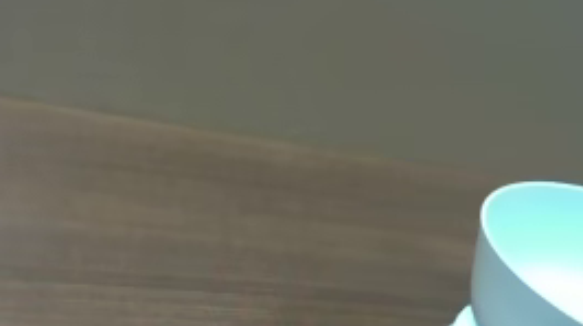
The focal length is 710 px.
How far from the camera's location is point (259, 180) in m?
0.559

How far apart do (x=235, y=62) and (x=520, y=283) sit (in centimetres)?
37.2

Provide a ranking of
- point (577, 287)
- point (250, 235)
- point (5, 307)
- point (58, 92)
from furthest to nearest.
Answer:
point (58, 92), point (250, 235), point (577, 287), point (5, 307)

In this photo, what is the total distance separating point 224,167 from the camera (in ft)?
1.856

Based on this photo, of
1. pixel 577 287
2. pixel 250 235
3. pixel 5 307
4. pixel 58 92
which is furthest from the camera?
pixel 58 92

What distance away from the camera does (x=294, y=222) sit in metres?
0.509

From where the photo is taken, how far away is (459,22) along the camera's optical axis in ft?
1.990

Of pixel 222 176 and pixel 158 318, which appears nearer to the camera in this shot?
pixel 158 318

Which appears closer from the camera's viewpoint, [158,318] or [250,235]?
[158,318]

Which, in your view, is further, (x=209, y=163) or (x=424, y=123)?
(x=424, y=123)

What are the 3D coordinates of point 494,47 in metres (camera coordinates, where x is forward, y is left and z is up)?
(0.619, -0.177, 0.100)

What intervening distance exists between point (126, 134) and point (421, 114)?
0.841 feet

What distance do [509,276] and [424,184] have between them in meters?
0.319

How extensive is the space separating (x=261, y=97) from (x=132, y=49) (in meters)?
0.112

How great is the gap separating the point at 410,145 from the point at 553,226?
10.51 inches

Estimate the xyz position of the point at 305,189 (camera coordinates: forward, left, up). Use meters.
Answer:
(0.559, -0.012, -0.021)

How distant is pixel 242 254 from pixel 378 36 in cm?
24.6

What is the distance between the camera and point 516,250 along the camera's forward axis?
0.382 metres

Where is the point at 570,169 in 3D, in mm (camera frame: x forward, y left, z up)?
(678, -273, -6)

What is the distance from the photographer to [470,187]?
62.9 centimetres

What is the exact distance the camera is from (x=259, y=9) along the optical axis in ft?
1.940

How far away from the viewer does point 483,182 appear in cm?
64.7

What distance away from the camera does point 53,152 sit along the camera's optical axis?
20.88 inches
